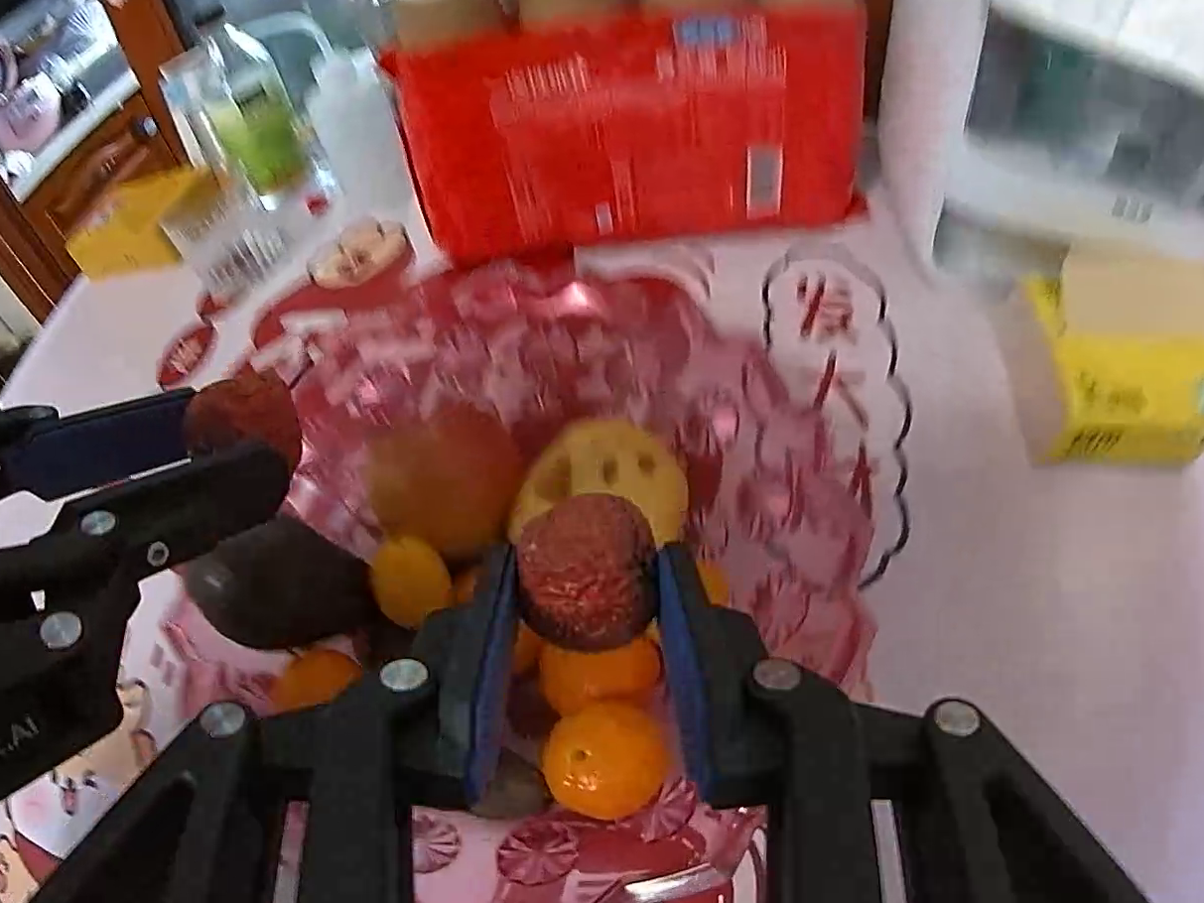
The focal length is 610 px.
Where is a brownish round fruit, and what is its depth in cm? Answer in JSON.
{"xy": [587, 588], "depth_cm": 10.5}
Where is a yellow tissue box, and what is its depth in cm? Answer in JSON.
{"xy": [1106, 329], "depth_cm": 22.7}
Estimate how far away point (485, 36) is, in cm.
27.1
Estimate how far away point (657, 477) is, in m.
0.215
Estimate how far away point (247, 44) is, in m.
0.387
